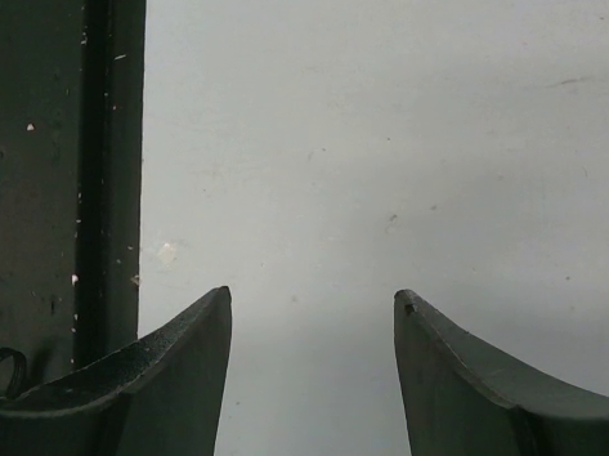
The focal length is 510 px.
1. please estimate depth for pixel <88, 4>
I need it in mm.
290 millimeters
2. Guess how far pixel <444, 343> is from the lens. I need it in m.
0.10 meters
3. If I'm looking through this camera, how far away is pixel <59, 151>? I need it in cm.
28 centimeters
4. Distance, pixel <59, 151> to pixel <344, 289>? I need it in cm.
18 centimeters
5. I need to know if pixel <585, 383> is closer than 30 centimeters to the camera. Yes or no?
yes
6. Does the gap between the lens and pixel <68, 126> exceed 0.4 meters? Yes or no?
no
